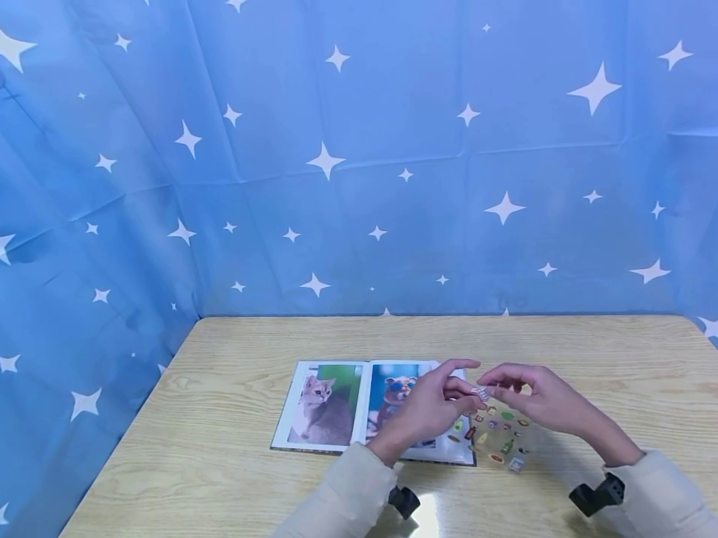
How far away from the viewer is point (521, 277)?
65.3 centimetres

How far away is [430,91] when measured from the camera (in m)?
0.490

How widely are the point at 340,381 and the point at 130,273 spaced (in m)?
0.426

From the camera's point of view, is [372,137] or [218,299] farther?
[218,299]

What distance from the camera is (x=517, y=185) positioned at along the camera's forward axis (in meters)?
0.555

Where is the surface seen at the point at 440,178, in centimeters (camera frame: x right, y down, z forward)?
(13.1, -16.0, 56.2)

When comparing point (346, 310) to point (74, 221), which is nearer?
point (74, 221)

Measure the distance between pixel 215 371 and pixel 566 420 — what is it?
1.910 ft

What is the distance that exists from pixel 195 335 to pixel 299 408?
0.325m

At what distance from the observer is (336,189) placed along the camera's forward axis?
0.586 m

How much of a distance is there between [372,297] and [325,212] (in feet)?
0.718

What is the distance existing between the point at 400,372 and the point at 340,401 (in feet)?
0.373

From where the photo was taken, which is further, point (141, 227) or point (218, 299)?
point (218, 299)

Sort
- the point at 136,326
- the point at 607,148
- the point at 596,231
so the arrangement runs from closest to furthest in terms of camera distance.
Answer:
1. the point at 607,148
2. the point at 596,231
3. the point at 136,326

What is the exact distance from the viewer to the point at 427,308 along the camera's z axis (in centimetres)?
72.1

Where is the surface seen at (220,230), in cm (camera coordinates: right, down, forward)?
(-25.6, -8.0, 65.7)

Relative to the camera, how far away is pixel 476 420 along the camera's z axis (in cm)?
47.7

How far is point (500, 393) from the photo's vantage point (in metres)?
0.444

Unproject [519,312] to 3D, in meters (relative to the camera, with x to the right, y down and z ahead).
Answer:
(0.320, 0.095, 0.700)

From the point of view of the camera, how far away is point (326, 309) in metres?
0.756

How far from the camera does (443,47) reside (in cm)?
46.0

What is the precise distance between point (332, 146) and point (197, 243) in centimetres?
35.4

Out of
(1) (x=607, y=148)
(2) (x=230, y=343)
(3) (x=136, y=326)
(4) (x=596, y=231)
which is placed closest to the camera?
(1) (x=607, y=148)
